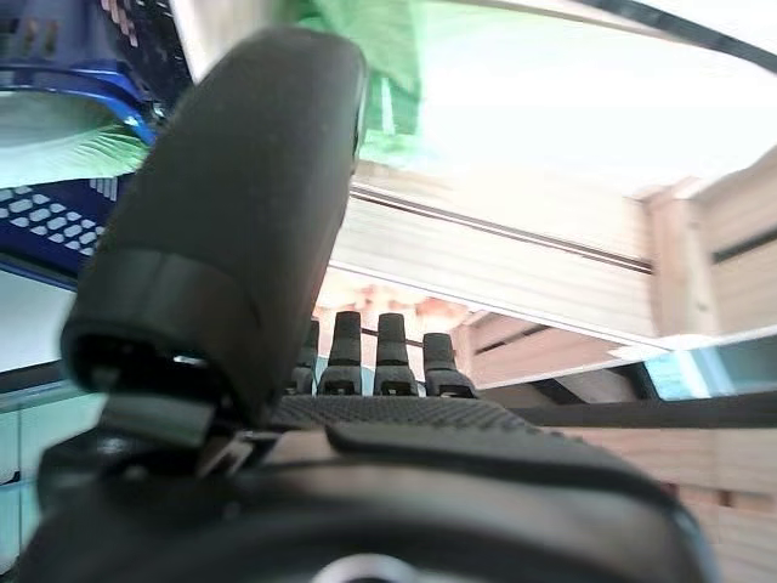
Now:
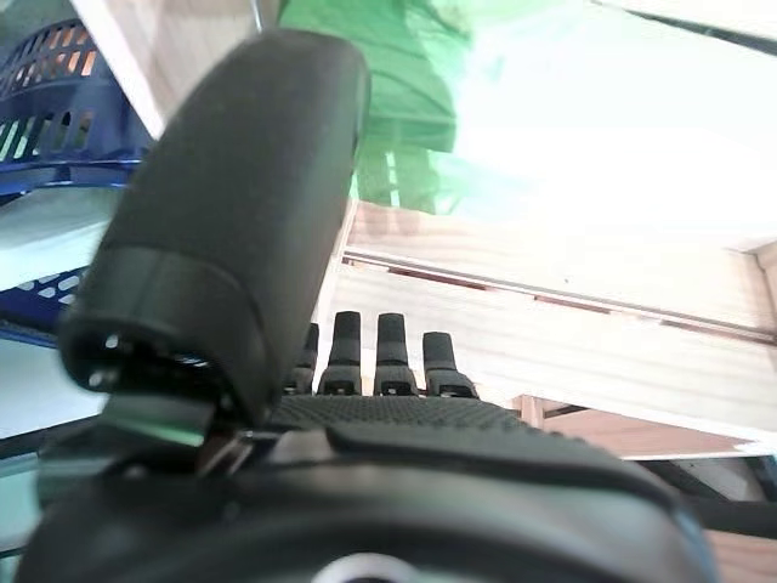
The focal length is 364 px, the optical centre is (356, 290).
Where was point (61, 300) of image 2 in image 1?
[15, 222]
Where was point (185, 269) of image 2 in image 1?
on the gripper
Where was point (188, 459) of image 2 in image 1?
on the gripper
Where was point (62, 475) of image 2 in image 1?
on the gripper
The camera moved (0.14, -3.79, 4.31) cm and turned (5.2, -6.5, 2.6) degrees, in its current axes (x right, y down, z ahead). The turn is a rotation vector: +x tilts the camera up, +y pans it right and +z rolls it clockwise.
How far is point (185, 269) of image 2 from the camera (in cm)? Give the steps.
Same point in image 1: it moves with the camera, so can't triangulate
Depth by eye: about 5.2 cm
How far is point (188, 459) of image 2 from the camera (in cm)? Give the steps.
Same point in image 1: it moves with the camera, so can't triangulate
Depth by eye: about 5.0 cm
